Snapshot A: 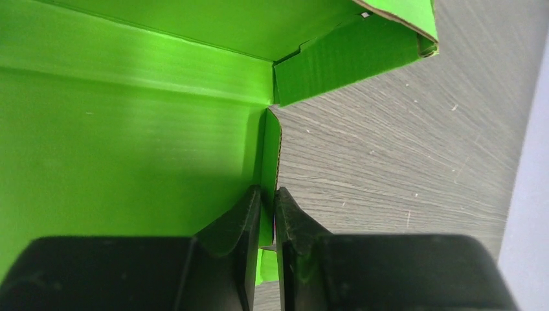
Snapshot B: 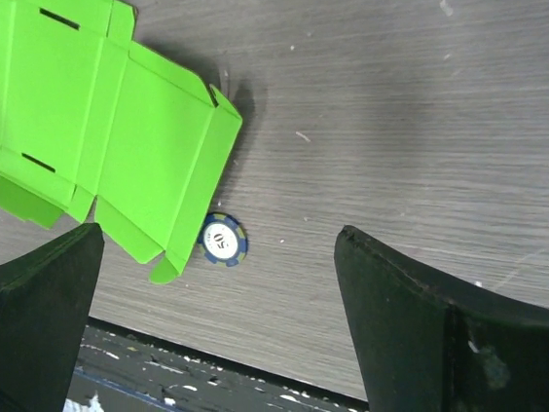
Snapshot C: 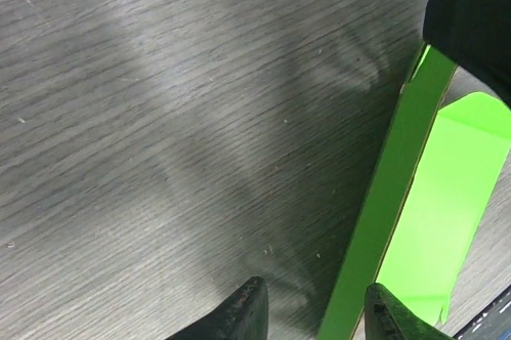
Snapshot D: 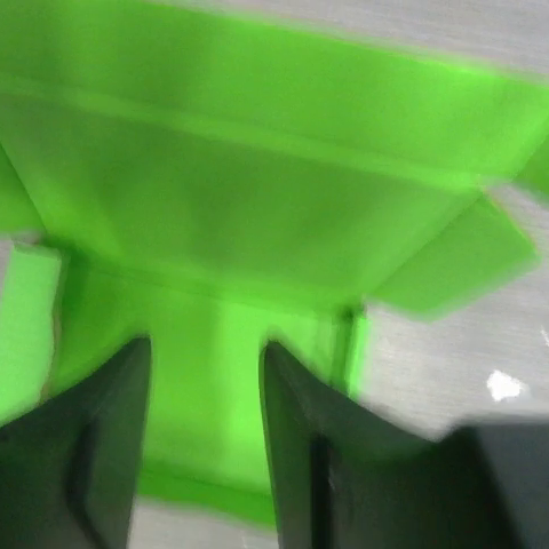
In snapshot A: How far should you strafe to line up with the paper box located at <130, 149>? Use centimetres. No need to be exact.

left 5

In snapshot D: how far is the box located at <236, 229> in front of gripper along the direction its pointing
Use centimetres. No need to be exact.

2

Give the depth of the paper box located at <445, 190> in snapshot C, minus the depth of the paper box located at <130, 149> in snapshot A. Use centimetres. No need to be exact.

17

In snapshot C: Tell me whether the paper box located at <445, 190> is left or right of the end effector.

right

